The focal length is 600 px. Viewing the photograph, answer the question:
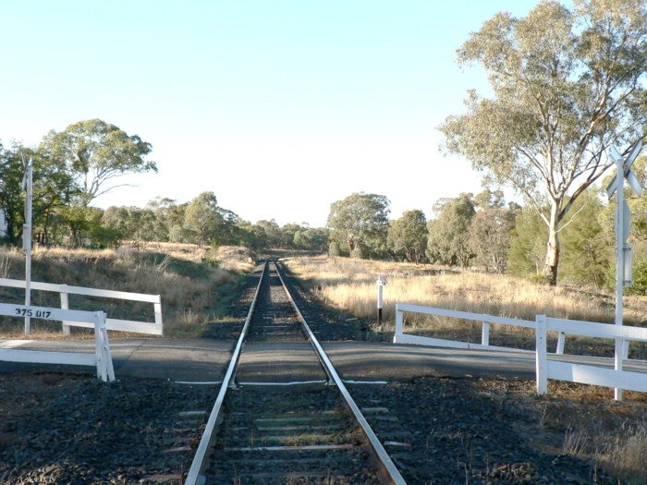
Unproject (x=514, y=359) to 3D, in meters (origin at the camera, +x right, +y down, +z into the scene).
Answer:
(3.21, 1.98, 10.06)

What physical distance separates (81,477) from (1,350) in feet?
13.1

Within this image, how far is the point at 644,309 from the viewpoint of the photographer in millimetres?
23562

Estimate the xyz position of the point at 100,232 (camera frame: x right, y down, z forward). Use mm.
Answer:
(-13379, -609, 35812)

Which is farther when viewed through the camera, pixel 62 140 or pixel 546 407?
pixel 62 140

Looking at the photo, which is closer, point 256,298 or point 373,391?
point 373,391

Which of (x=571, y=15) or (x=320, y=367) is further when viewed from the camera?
(x=571, y=15)

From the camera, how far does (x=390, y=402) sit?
7.21 meters

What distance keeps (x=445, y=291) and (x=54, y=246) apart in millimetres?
17549

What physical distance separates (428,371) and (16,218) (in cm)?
2361

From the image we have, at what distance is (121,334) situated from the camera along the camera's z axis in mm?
13445

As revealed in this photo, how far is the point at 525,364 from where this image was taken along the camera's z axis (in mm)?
9602

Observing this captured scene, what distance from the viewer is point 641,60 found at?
1006 inches

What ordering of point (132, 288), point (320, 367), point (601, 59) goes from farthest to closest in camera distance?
point (601, 59)
point (132, 288)
point (320, 367)

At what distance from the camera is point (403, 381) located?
27.4 ft

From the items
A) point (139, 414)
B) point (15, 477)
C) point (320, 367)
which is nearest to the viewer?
point (15, 477)

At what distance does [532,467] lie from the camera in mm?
4945

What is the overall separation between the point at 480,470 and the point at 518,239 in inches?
2370

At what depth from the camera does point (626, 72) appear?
25828 mm

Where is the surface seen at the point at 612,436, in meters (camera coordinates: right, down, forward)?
(2.97, 2.00, 6.15)

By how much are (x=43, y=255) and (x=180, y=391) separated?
1527 centimetres

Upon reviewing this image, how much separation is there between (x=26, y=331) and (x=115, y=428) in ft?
23.7

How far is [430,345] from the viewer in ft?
40.8
